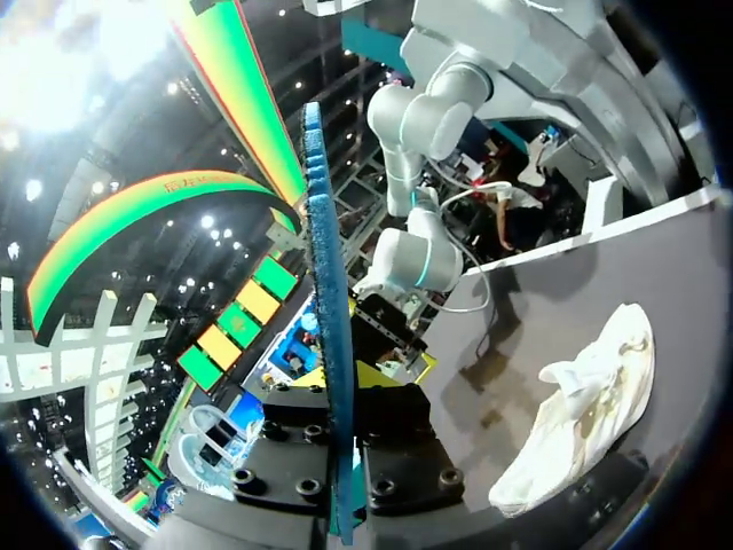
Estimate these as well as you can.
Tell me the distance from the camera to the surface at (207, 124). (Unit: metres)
3.39 m
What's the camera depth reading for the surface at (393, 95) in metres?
0.37 m
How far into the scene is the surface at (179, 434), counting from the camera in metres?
3.68 m
